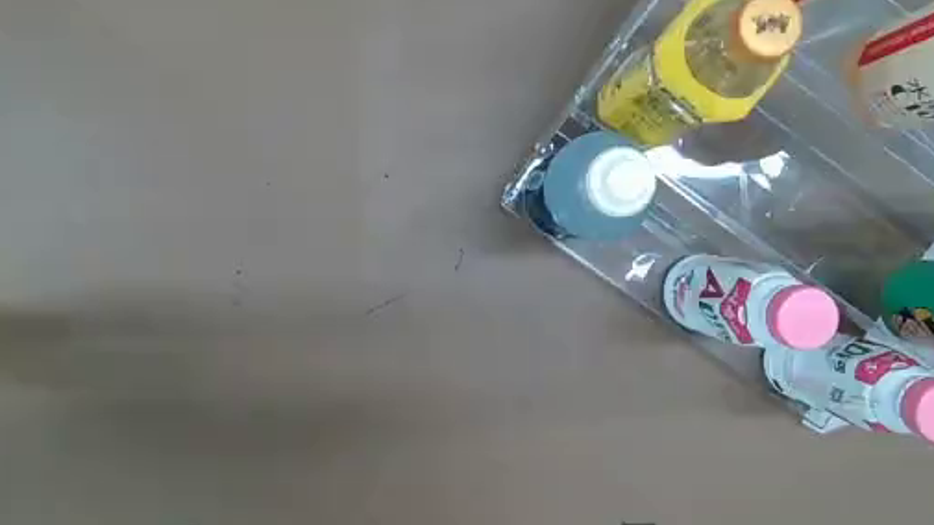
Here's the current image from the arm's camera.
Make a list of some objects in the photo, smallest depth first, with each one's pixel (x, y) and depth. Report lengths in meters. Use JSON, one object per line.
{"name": "blue bottle", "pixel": [600, 185], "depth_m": 0.408}
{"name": "white pink-capped bottle", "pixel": [737, 302], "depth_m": 0.484}

